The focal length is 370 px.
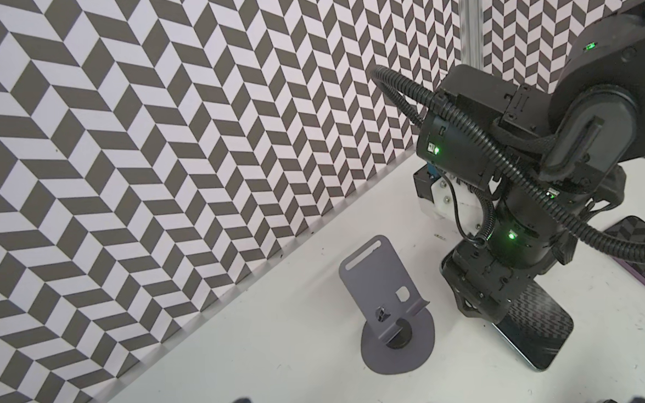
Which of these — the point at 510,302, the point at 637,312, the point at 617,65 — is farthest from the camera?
the point at 637,312

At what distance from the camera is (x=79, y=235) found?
45.2cm

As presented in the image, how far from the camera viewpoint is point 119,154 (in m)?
0.45

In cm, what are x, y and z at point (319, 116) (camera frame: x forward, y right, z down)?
(56.6, 0.5, -11.5)

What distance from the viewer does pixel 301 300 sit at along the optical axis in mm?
490

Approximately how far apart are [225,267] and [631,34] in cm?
51.9

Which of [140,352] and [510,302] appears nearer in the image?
[510,302]

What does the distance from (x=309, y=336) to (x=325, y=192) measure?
9.25 inches

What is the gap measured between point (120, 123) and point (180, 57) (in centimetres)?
8.4

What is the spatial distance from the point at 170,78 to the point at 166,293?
0.24 m

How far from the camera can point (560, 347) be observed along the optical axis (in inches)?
12.70

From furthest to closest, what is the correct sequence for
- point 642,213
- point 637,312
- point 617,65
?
1. point 642,213
2. point 637,312
3. point 617,65

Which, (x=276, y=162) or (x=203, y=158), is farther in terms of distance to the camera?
(x=276, y=162)

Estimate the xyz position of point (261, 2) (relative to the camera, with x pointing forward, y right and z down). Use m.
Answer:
(0.463, -0.061, -0.211)

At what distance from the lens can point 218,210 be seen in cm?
52.8

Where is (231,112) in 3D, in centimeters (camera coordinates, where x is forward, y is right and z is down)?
(49.3, -9.8, -9.7)

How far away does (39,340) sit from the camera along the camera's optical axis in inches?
18.30

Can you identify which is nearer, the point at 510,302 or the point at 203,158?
the point at 510,302

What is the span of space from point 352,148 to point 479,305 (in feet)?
1.22

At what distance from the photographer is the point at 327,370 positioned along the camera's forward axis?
1.343 feet

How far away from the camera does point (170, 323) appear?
1.771 feet

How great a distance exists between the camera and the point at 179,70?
445 mm

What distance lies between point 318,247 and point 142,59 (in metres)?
0.28
